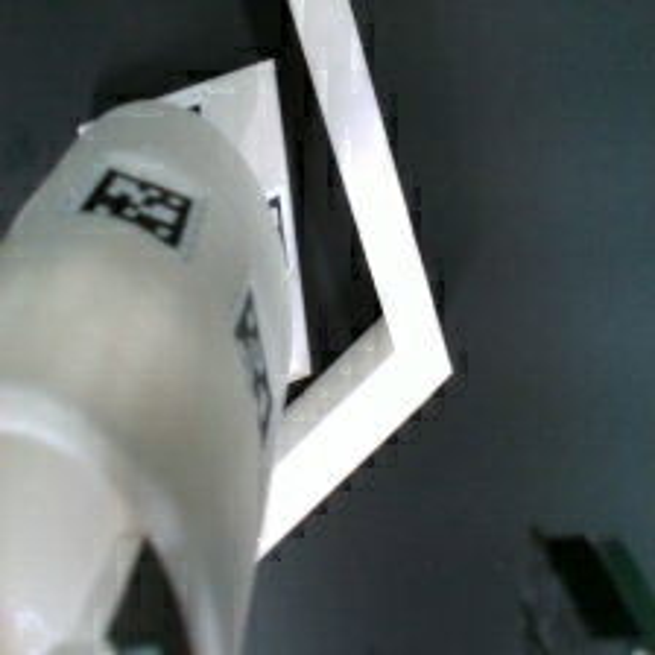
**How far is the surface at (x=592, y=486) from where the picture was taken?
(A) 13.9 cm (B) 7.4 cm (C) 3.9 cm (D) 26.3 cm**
(D) 26.3 cm

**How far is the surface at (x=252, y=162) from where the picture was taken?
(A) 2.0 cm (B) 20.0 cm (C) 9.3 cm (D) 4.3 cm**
(B) 20.0 cm

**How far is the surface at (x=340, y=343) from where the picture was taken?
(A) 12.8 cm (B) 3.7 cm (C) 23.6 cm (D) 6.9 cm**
(C) 23.6 cm

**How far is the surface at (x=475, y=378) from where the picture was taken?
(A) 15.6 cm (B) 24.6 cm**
(B) 24.6 cm

